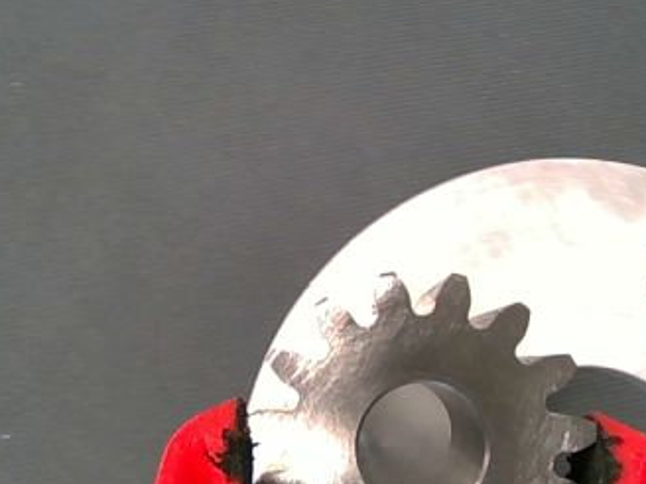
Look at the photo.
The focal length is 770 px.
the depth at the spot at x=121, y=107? 16.2cm
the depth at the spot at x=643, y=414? 15.3cm
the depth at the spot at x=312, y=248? 15.8cm
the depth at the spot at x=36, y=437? 14.8cm
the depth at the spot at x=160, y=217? 15.8cm
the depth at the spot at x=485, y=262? 15.2cm
